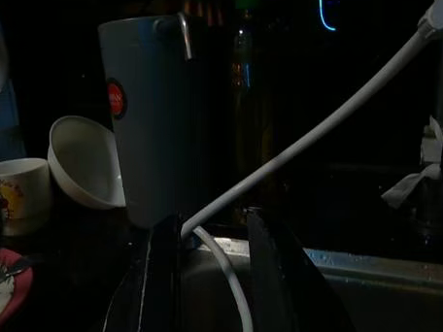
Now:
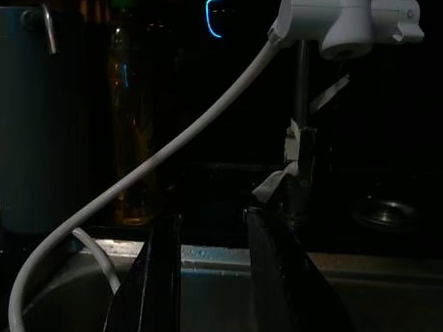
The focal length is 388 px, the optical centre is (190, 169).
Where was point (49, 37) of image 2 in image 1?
[185, 44]
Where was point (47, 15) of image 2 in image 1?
[183, 22]
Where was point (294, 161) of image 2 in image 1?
[435, 163]
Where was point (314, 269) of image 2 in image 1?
on the gripper
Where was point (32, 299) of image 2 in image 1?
hidden
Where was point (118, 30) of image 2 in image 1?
[241, 32]
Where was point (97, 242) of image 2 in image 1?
[215, 240]
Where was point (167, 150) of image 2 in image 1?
[292, 151]
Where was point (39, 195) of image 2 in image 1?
[163, 192]
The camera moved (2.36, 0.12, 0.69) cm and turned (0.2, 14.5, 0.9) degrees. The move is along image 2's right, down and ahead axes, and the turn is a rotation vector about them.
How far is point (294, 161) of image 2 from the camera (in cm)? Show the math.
In image 1: (435, 163)
Lens distortion: small
With the camera's turn undone = (435, 163) rotated by (-0.2, -14.5, -0.9) degrees = (314, 162)
Shift in x = 314 - 294 = 20 px
Pixels from centre = 314 - 190 = 124 px
Depth = (focal length * move right - pixels from centre * move ahead) / shift = (388 * 2.36 - 124 * 0.69) / 20 = (915.68 - 85.56) / 20 = 830.12 / 20 = 41.5 cm
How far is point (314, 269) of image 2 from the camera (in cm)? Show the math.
In image 1: it moves with the camera, so can't triangulate
Depth by eye ≈ 7.8 cm
